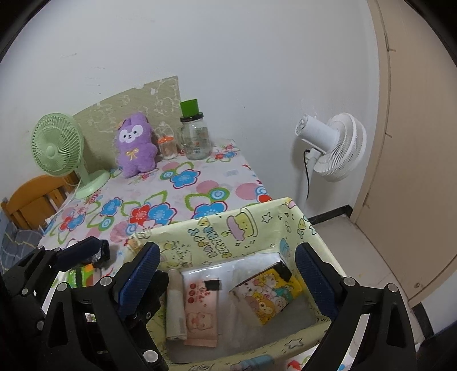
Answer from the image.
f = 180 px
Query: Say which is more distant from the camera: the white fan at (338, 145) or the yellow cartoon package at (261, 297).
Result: the white fan
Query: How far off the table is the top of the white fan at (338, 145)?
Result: 9.4 centimetres
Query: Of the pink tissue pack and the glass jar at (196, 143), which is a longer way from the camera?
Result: the glass jar
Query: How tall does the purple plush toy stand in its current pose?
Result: 16.1 centimetres
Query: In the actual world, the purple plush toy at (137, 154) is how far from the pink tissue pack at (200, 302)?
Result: 47.6 centimetres
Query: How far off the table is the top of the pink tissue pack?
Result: 2.1 centimetres
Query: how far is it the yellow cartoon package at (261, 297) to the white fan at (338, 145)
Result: 58.6 centimetres
